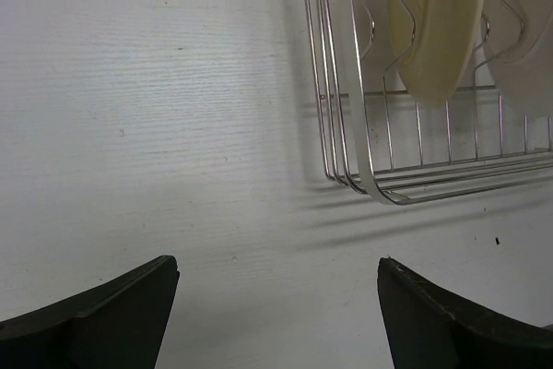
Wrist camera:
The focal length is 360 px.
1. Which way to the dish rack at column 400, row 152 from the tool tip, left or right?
right
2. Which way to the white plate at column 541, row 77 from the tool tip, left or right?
right
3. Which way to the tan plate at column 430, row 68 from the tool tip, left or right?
right
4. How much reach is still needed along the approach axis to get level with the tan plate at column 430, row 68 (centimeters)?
15.1 cm
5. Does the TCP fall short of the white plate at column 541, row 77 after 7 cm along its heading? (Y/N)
Y
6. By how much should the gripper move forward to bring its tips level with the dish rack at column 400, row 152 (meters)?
0.176 m
